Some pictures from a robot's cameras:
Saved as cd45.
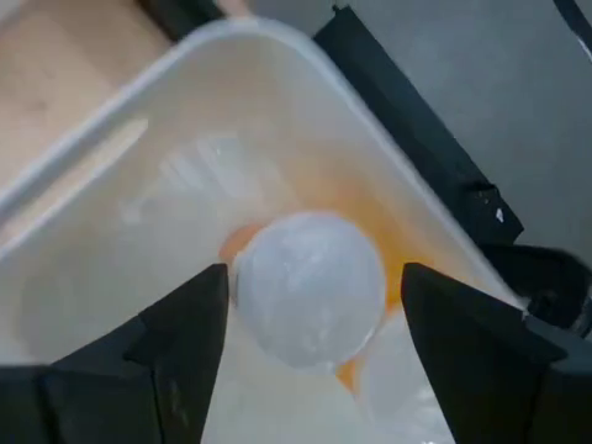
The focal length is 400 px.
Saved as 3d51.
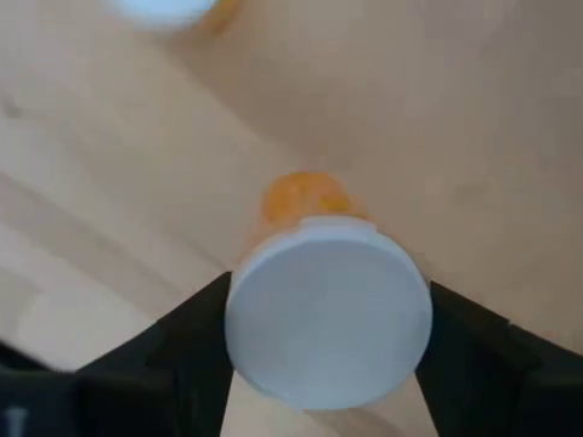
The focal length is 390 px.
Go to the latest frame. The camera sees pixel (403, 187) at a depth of 20 cm.
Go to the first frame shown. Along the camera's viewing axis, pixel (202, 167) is 17 cm out.
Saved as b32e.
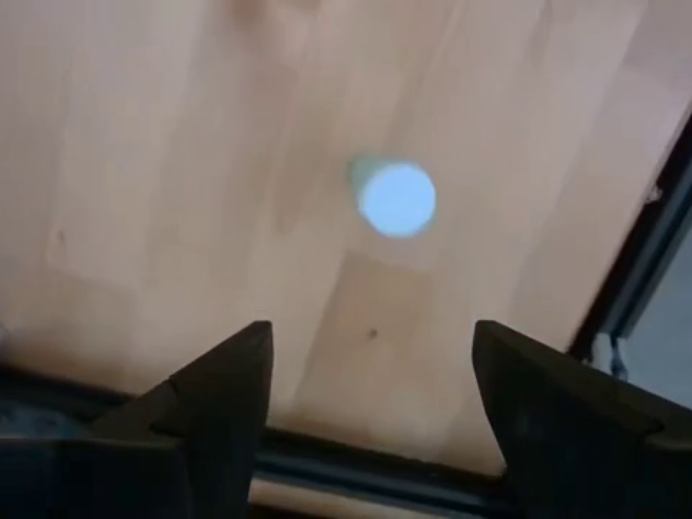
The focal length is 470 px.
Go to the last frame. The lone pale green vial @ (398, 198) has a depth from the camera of 17 cm.
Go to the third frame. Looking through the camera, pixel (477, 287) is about 25 cm away.
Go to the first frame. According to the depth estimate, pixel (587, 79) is 105 cm from the camera.
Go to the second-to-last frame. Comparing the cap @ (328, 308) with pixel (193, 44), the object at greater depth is pixel (193, 44).
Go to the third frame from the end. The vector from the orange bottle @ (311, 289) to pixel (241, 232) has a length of 8 cm.
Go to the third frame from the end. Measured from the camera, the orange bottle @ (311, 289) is 10 cm away.
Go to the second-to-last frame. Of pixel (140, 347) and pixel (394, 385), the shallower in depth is pixel (140, 347).
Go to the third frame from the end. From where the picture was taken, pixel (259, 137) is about 17 cm away.
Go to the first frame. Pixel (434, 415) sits 12 cm from the camera.
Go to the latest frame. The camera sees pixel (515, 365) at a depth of 8 cm.
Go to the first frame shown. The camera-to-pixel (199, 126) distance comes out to 17 cm.
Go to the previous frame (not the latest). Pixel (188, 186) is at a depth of 19 cm.
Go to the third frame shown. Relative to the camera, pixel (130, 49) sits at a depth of 20 cm.
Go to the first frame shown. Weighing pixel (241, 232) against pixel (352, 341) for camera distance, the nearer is pixel (352, 341).
